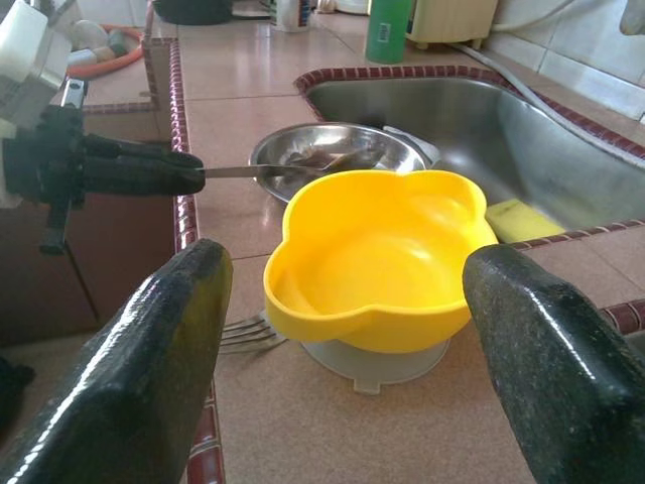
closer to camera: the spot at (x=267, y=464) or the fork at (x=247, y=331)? The spot at (x=267, y=464)
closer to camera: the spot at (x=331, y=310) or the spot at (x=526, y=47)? The spot at (x=331, y=310)
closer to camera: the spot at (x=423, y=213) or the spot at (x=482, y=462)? The spot at (x=482, y=462)
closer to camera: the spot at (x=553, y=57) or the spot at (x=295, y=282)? The spot at (x=295, y=282)
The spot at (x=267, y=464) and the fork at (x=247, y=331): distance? 7 cm
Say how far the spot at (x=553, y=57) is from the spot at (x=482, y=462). 65 cm
